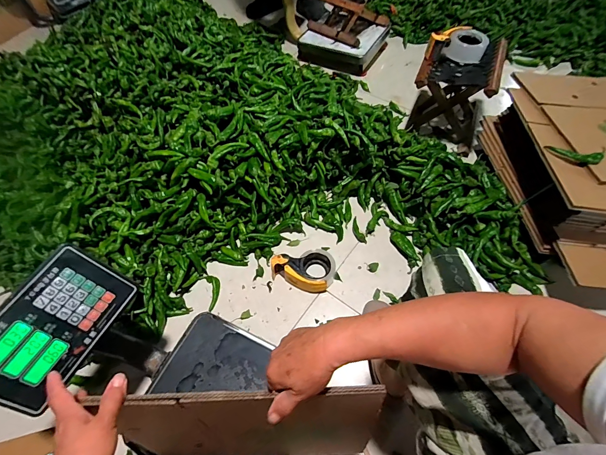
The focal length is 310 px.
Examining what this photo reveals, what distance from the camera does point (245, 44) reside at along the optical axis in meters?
1.080

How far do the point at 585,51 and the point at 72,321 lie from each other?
1.797 metres

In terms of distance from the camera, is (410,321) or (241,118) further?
(241,118)

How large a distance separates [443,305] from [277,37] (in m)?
1.506

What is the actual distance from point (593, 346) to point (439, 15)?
162.5 cm

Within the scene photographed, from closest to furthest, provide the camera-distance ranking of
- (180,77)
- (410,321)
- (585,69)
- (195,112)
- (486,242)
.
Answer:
(410,321), (486,242), (195,112), (180,77), (585,69)

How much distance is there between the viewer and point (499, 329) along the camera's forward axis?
0.293 metres

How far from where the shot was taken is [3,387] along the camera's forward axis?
466 mm

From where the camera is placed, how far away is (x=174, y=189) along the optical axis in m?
0.873

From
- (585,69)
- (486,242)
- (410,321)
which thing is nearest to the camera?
(410,321)

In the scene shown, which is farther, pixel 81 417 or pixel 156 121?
pixel 156 121

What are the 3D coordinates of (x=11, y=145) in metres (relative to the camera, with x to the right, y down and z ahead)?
(-1.025, -0.286, 1.085)

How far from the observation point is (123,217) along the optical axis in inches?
33.88

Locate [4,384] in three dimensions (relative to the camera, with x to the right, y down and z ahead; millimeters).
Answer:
(-451, 238, 467)

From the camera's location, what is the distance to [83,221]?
0.866 metres

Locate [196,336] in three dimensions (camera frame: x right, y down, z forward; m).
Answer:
(-0.253, 0.257, 0.730)

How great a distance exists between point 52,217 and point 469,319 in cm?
100.3

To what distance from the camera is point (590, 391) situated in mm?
210

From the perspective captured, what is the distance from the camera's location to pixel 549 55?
124.8 cm

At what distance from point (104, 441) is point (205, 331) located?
40.5cm

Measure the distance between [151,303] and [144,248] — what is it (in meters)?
0.152

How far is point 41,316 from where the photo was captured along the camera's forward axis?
50.1 centimetres

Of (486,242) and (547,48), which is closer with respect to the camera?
(486,242)
